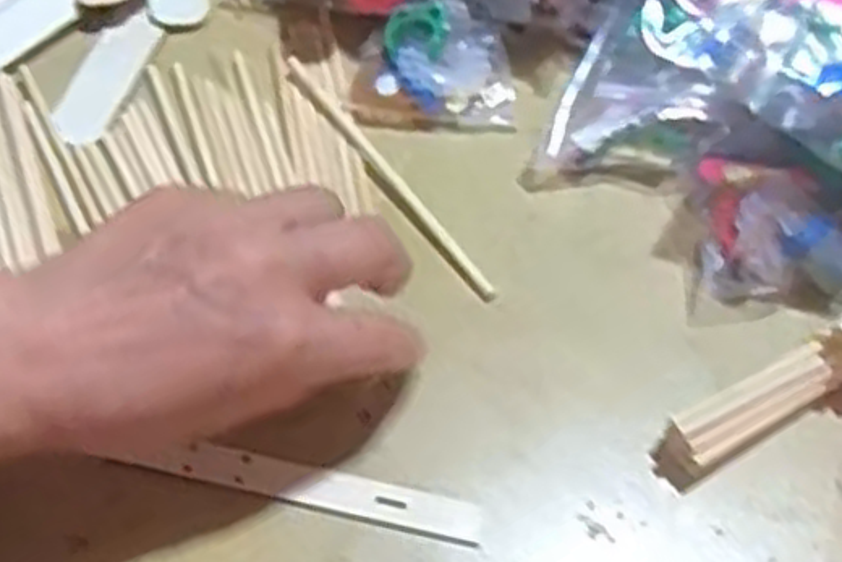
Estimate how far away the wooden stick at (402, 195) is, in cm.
45.2
